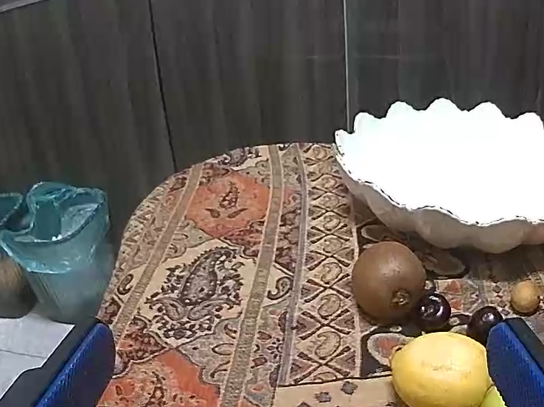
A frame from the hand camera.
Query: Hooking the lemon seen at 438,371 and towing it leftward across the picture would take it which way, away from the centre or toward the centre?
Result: Toward the centre.
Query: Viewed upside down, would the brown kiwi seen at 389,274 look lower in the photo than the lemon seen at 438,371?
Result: Yes.
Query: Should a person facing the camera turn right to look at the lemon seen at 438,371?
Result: No.
